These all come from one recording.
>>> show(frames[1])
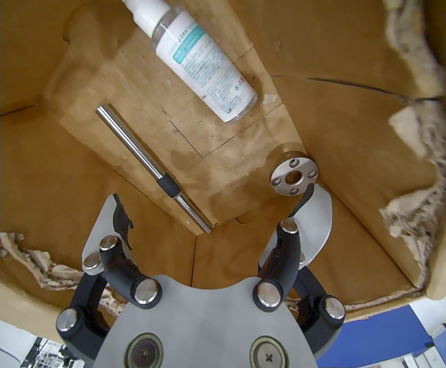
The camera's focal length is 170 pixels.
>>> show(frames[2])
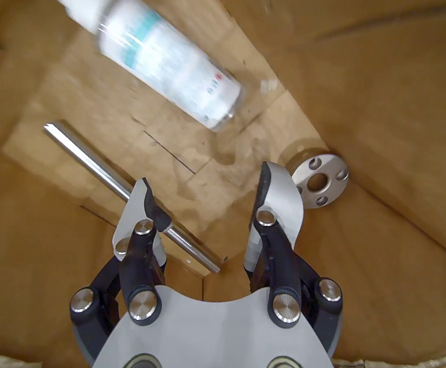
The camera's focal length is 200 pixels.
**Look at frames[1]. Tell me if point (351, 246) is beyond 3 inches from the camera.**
Yep

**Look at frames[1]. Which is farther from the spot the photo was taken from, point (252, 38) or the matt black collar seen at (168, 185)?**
The matt black collar seen at (168, 185)

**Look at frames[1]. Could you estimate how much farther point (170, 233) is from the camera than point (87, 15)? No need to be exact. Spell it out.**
Five inches

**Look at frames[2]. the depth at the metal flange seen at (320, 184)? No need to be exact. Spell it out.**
Eight inches

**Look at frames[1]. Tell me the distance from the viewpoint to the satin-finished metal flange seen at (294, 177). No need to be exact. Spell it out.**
Nine inches

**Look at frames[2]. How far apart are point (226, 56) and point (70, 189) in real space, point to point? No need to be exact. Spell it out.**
Eight inches

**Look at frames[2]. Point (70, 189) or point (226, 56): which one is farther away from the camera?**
Point (70, 189)

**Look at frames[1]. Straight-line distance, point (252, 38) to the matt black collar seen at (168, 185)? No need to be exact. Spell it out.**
Seven inches

